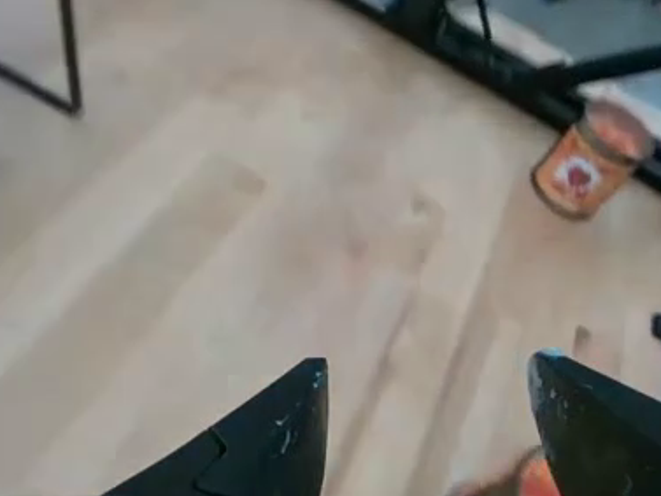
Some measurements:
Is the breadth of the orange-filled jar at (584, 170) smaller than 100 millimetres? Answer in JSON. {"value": true}
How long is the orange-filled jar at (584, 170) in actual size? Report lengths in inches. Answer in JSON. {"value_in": 4.4}
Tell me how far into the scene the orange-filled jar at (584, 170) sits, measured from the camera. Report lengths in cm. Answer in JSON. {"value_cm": 52.3}
